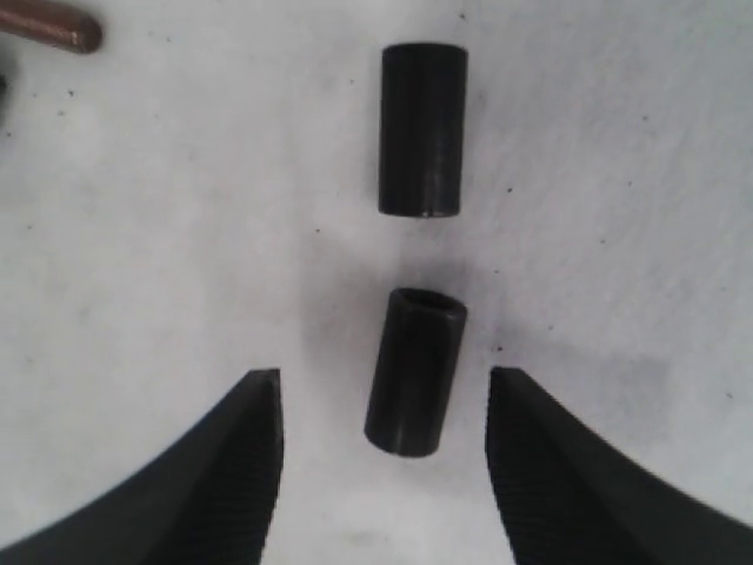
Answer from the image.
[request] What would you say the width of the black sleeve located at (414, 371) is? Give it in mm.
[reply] I'd put it at 17 mm.
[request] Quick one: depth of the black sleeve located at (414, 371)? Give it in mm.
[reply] The depth is 127 mm.
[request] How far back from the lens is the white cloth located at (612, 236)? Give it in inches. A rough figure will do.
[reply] It's about 5 in away.
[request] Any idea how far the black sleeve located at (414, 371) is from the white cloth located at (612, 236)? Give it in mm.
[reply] Straight line: 52 mm.
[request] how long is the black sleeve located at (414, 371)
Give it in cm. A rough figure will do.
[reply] 4 cm.
